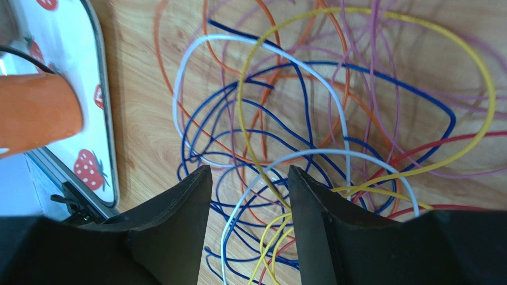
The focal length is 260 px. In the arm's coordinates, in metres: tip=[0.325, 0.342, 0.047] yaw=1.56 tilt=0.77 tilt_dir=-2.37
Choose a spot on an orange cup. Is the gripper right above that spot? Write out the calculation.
Orange cup: at (41, 116)
Spot straight below the gripper: (273, 154)
Error right in the image: about -0.271 m
Error up in the image: about -0.003 m
Image right, in the arm's axes = (cos(yaw), sin(yaw)) = (cos(1.56), sin(1.56)) = (0.011, 1.000)
Image up, in the arm's axes = (-sin(yaw), cos(yaw)) = (-1.000, 0.011)
Move = error right * image right + error up * image up = -0.271 * (0.011, 1.000) + (-0.003) * (-1.000, 0.011) = (0.000, -0.271) m
Goal = tip + move = (0.325, 0.342) + (0.000, -0.271) = (0.325, 0.071) m
Distance to move = sqrt(0.000^2 + (-0.271)^2) = 0.271 m
Lined up (within 0.02 m)? 0.271 >= 0.02, so no
